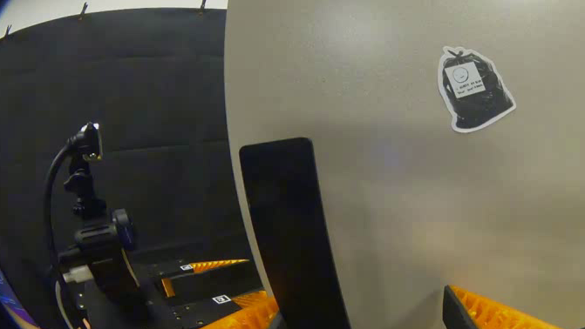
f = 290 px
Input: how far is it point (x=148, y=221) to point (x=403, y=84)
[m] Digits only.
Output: 0.752
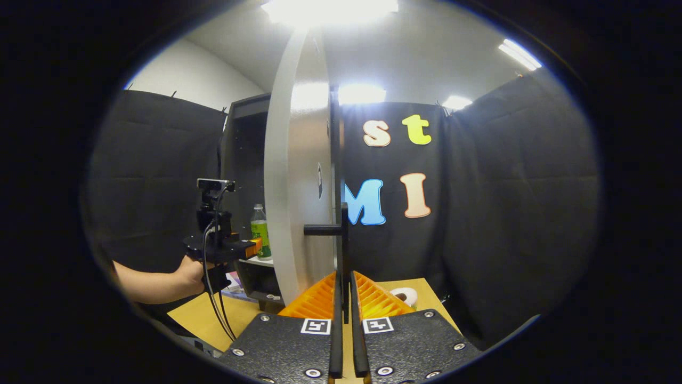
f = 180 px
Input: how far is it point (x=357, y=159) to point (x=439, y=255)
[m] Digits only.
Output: 0.846
